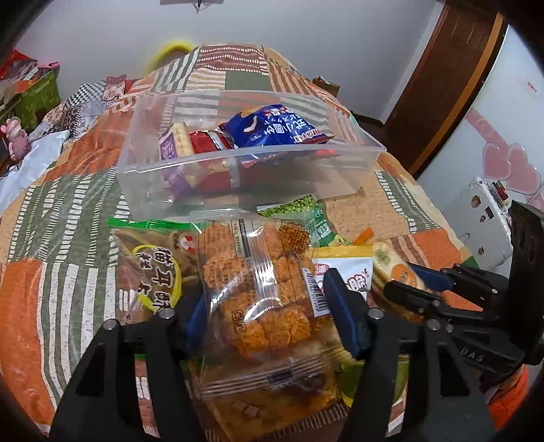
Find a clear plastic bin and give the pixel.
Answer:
[237,159]

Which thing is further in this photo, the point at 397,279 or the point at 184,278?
the point at 397,279

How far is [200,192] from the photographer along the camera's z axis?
0.478 feet

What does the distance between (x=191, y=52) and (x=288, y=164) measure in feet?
1.940

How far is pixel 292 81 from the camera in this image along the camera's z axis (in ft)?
1.509

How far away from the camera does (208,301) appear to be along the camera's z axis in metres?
0.090

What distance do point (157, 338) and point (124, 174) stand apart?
0.313 feet

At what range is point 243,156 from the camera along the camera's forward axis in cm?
13.6

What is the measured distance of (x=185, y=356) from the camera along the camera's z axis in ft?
0.198

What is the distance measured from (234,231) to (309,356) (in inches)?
3.08

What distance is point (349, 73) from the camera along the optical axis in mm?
1467

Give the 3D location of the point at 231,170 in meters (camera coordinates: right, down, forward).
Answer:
(-0.029, -0.035, 0.142)

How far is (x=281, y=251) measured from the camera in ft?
0.350

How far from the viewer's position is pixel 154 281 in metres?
0.095

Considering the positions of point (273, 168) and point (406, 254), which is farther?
point (406, 254)

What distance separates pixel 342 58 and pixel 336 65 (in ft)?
0.272

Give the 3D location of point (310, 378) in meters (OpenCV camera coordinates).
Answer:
(0.020, 0.085, 0.087)

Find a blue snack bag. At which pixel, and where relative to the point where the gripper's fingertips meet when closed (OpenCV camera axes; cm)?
(275,127), offset (0.3, -12.1, 5.1)

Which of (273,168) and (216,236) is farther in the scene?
(273,168)
